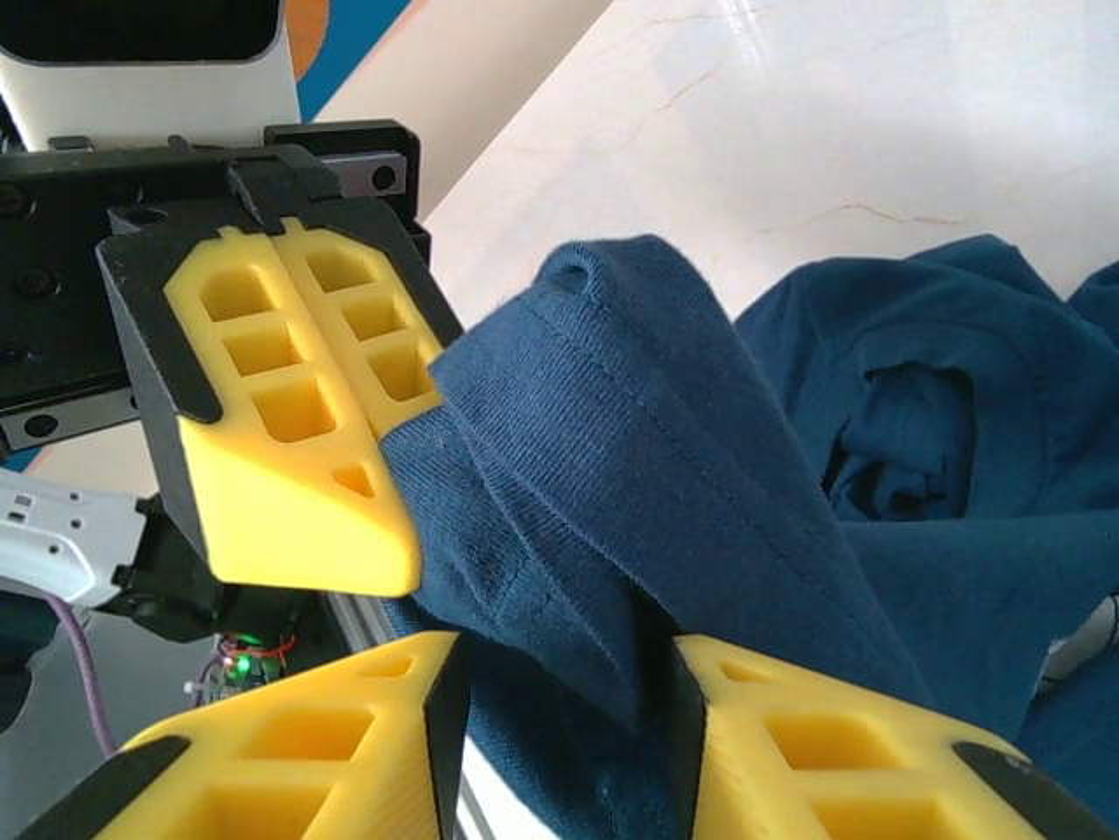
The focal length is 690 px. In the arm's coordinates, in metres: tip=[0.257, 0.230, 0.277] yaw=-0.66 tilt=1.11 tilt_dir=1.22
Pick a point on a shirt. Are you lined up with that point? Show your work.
Shirt: pixel (945, 454)
Going straight down, the gripper lands at: (565, 665)
Offset right in the picture: about 0.054 m
Offset up in the picture: about 0.121 m
Picture right, in the arm's axes = (cos(yaw), sin(yaw)) = (cos(-0.66), sin(-0.66)) = (0.790, -0.613)
Picture up, in the arm's axes = (-sin(yaw), cos(yaw)) = (0.613, 0.790)
Move = offset right * picture right + offset up * picture up = 0.054 * (0.790, -0.613) + 0.121 * (0.613, 0.790) = (0.117, 0.062) m
Goal = tip + move = (0.257, 0.230) + (0.117, 0.062) = (0.374, 0.292) m
Distance to move = sqrt(0.117^2 + 0.062^2) = 0.132 m
Lined up (within 0.02 m)? 0.132 >= 0.02, so no
